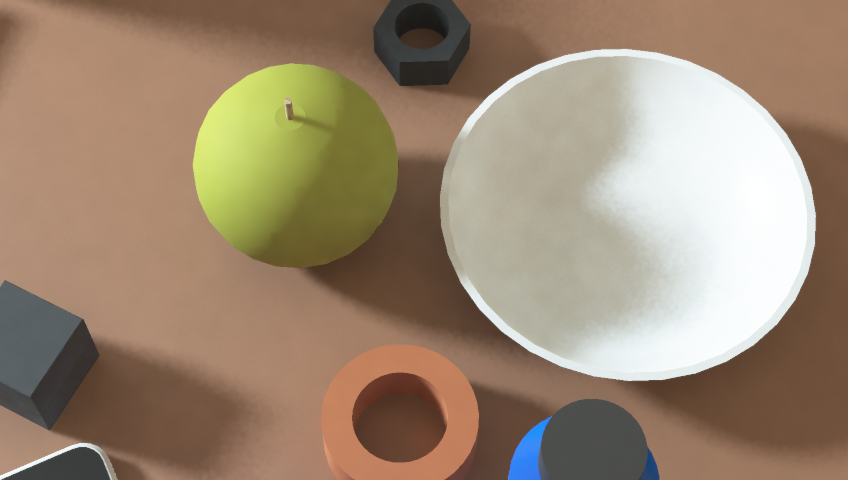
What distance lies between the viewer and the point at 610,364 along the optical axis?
0.55 meters

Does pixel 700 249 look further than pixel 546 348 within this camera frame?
Yes

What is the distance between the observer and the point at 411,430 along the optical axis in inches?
21.88

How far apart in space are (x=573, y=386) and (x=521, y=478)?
9.6cm

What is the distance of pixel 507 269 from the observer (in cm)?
57.5

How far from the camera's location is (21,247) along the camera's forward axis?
58.7 centimetres

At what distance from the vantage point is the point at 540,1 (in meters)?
0.64

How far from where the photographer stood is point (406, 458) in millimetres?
551

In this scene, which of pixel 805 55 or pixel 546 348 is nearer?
pixel 546 348

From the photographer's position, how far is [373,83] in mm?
619

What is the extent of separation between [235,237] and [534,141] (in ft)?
0.40

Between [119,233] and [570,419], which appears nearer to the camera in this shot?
[570,419]

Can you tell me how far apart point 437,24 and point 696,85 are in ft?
0.34

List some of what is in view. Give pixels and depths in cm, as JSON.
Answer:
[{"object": "bowl", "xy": [627, 214], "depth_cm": 59.0}, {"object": "nut", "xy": [416, 60], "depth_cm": 60.4}]

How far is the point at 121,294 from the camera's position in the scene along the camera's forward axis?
0.58 m

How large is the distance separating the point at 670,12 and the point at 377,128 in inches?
5.98

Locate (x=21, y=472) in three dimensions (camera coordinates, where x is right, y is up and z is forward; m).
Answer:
(-0.135, -0.078, 0.539)

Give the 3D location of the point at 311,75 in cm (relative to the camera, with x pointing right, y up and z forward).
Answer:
(-3.8, 5.6, 54.9)
